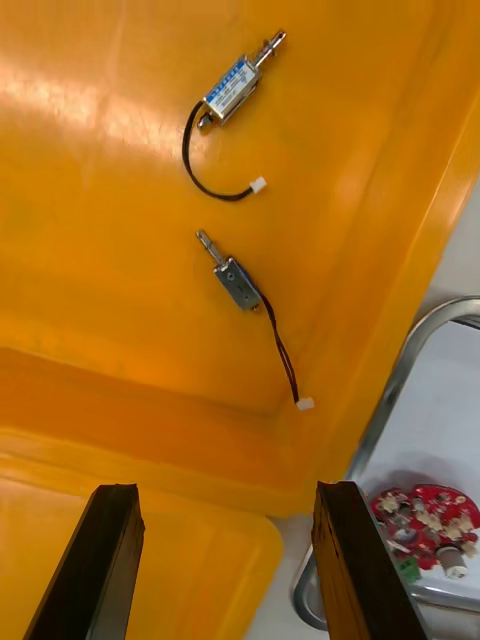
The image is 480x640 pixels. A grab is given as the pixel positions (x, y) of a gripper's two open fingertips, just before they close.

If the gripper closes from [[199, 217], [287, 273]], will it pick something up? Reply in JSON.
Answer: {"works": false, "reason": "slips"}

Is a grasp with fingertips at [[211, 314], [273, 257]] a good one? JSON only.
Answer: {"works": true}

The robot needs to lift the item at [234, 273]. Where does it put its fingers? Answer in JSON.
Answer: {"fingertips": [[203, 288], [252, 249]]}

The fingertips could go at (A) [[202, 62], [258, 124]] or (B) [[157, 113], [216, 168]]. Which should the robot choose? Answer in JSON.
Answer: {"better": "A", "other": "misses"}

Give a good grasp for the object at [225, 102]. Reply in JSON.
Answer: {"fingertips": [[205, 67], [256, 120]]}

